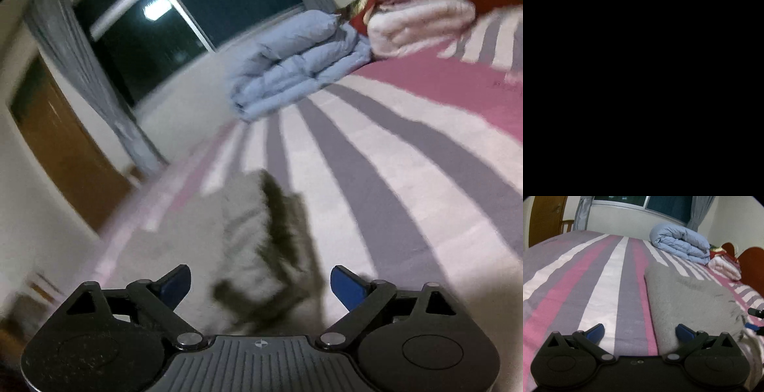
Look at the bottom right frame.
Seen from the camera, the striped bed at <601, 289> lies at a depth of 22.1 cm.
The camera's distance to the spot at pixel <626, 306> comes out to 19.9 cm.
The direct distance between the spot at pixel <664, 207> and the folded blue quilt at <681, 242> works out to 110.4 cm.
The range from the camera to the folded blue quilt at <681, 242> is 79.6 cm.
